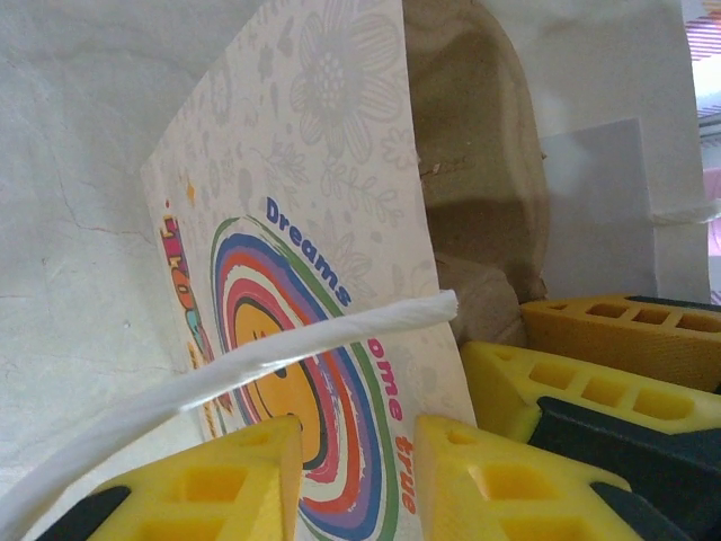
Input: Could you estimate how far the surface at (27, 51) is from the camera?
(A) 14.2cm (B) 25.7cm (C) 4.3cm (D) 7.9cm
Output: (B) 25.7cm
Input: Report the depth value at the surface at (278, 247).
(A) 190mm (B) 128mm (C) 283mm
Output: (B) 128mm
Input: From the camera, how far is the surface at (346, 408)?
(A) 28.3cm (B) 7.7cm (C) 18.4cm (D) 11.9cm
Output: (D) 11.9cm
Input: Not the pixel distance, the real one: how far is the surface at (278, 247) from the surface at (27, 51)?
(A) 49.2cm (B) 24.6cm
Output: (B) 24.6cm
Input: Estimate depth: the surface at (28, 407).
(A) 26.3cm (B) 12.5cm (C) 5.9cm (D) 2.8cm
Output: (A) 26.3cm
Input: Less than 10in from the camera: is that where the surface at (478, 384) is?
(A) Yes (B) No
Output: (A) Yes
